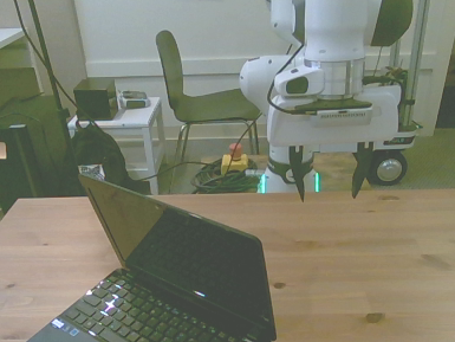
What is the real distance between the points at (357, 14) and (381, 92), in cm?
12.0
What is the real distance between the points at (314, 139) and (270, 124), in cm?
7.3
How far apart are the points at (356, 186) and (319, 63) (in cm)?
20.8
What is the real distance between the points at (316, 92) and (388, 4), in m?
0.172
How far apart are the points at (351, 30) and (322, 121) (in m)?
0.132
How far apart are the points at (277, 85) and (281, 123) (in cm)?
5.6
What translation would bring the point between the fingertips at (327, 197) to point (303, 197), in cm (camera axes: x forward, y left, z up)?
-1.2, 4.3, -0.1
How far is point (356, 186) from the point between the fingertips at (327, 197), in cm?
4.9
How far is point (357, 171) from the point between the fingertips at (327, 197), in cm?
6.5
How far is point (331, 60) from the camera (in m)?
0.628
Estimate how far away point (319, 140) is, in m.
0.704
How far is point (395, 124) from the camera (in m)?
0.692
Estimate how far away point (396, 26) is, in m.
0.680
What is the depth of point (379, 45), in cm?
71.8
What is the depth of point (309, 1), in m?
0.621
